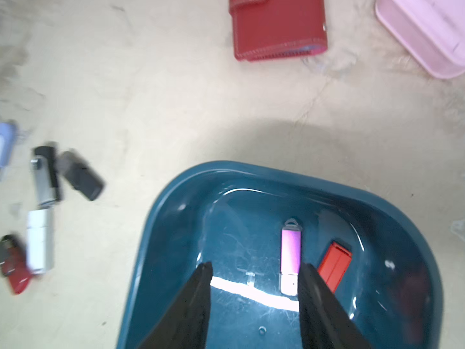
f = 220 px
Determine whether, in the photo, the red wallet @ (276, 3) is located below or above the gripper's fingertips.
above
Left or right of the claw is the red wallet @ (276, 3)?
right
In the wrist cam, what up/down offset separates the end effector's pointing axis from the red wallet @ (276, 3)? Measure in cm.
11 centimeters up
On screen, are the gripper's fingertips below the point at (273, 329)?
no
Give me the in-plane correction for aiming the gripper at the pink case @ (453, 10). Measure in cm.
14 centimeters right, 10 centimeters up
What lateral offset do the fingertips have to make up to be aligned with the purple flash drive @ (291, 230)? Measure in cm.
3 centimeters right
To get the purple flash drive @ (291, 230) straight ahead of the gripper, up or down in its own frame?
down
